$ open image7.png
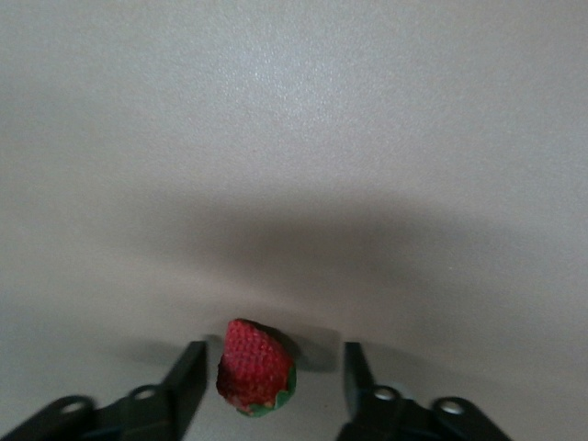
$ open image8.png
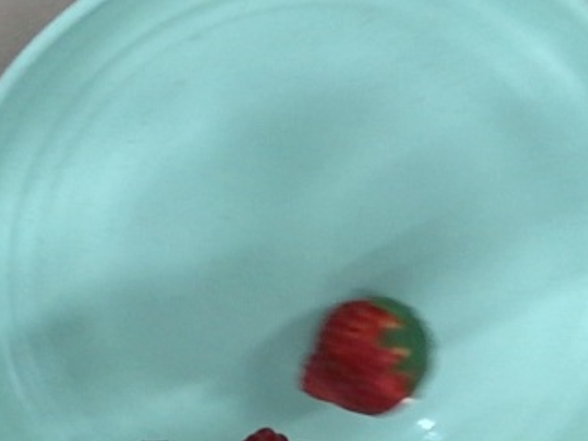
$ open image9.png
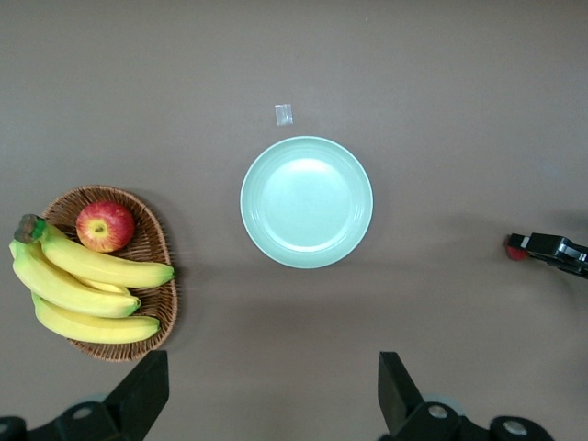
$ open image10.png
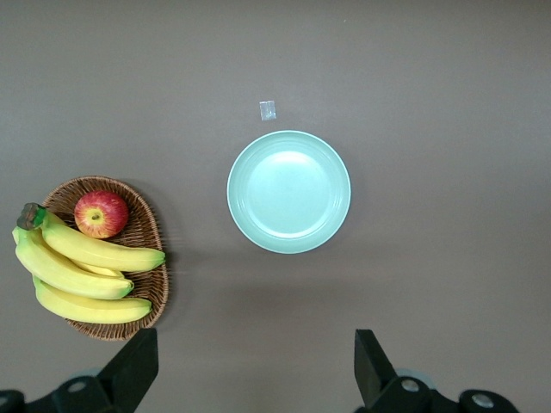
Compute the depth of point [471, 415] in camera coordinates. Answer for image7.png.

10.1 cm

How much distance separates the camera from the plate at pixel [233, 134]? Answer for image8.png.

18.6 cm

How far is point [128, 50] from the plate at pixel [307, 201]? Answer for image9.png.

35.4 cm

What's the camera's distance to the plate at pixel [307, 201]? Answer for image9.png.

55.1 cm

